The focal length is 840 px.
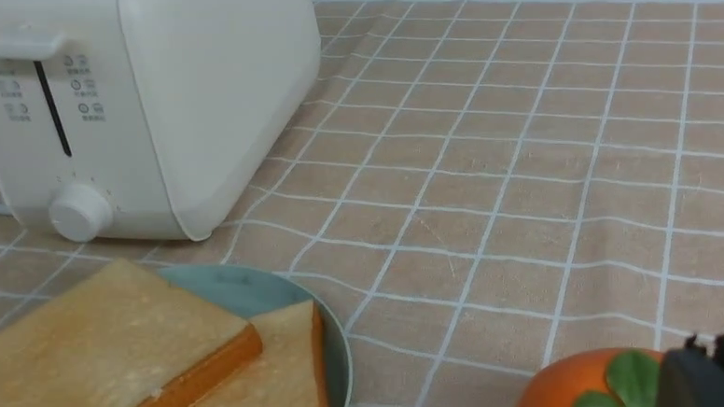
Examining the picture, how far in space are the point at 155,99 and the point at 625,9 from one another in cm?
43.9

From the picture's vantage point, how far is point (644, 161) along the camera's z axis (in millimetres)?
513

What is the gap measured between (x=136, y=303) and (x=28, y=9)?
15.3 cm

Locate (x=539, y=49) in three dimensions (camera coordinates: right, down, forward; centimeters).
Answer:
(14.0, -12.2, 66.5)

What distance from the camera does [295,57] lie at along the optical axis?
0.58m

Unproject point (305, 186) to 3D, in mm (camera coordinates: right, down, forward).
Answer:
(-36, -11, 546)

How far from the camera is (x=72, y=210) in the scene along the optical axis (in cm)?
45.5

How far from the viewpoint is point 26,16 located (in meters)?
0.42

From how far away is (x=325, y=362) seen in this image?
0.39 m

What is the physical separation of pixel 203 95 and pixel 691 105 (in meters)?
0.32

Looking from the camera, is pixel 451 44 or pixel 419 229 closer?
pixel 419 229

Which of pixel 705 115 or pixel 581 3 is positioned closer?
pixel 705 115

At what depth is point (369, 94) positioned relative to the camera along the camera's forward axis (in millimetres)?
641

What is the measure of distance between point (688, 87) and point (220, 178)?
326 millimetres

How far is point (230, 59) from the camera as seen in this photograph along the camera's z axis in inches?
19.12

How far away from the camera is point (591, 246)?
1.481 ft

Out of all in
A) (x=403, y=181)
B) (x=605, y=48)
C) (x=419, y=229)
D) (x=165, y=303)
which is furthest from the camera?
(x=605, y=48)

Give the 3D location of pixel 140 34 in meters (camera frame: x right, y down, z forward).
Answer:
(-0.106, -0.081, 0.410)

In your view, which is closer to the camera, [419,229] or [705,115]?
[419,229]

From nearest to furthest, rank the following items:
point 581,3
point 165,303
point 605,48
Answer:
point 165,303 → point 605,48 → point 581,3

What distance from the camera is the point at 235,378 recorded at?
368 mm

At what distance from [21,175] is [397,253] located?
21.2cm

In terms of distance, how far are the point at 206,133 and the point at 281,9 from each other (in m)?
0.13
